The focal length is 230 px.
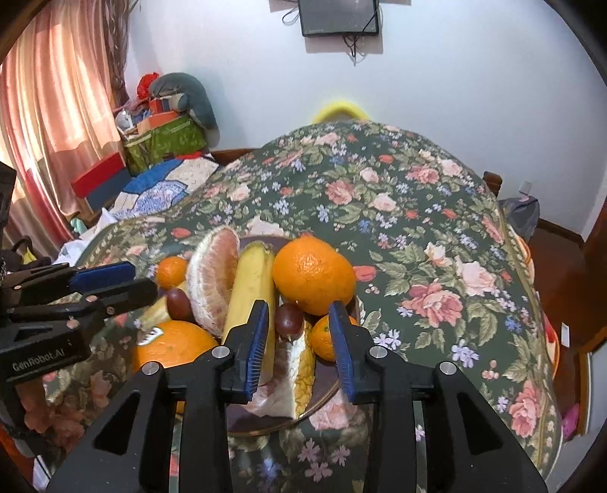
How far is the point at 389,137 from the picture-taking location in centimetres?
43.8

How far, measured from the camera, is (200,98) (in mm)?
1222

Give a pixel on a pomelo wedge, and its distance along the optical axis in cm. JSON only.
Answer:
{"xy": [292, 375], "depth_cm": 13.6}

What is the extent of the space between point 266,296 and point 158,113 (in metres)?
1.638

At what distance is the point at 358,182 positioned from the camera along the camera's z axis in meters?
0.356

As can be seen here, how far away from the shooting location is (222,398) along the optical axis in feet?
0.201

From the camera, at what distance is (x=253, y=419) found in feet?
0.408

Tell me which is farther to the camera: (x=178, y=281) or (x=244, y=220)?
(x=244, y=220)

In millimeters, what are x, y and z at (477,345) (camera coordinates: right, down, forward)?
(158, 82, 148)

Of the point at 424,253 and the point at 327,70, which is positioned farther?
the point at 327,70

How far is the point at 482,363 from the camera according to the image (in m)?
0.137

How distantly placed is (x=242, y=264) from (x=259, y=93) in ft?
4.735

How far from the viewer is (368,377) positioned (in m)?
0.068

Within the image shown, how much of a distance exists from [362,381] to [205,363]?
0.175 feet

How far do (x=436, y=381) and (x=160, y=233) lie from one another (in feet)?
1.155

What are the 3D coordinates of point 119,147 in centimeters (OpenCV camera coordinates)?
(-126.6, -74.1, 119.8)

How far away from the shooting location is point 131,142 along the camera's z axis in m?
1.178

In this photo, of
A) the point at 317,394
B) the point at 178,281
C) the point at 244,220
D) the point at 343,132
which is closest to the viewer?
the point at 317,394
